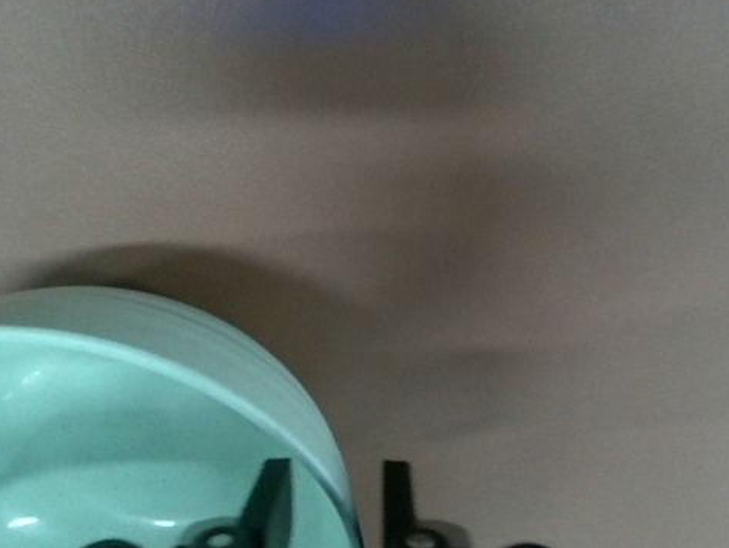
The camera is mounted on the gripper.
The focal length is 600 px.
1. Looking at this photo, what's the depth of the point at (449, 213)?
15.6 cm
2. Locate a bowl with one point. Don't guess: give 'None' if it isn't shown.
(70, 448)
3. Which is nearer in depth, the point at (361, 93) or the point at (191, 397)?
The point at (361, 93)
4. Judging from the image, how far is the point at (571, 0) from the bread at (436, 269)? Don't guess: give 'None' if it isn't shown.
None
